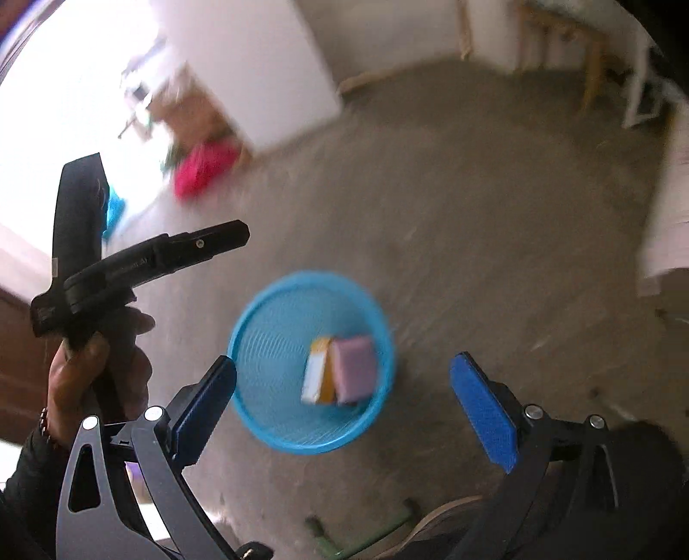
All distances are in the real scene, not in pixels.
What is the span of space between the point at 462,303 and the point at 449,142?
50.1 cm

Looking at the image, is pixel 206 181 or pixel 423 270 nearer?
pixel 423 270

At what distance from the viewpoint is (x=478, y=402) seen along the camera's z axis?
3.26 inches

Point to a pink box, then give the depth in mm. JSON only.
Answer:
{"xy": [355, 371], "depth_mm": 393}

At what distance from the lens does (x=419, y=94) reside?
0.803 metres

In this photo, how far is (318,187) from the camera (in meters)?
0.744

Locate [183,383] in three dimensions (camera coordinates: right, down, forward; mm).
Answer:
(-471, 285, 639)

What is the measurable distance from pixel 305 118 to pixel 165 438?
1.095 meters

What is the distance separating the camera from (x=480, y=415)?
8.0 cm

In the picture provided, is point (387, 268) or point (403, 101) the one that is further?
point (403, 101)

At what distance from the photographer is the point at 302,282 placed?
0.372 m

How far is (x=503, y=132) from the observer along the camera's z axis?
619 mm

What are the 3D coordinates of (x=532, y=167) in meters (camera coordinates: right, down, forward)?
(0.528, -0.331, 0.545)

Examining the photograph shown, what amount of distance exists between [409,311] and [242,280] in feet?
1.489

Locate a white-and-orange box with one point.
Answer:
[317, 371]

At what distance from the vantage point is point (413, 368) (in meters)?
0.475

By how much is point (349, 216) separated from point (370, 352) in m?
0.381

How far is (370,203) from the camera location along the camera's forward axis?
2.163 ft

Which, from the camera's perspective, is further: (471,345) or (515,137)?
(515,137)
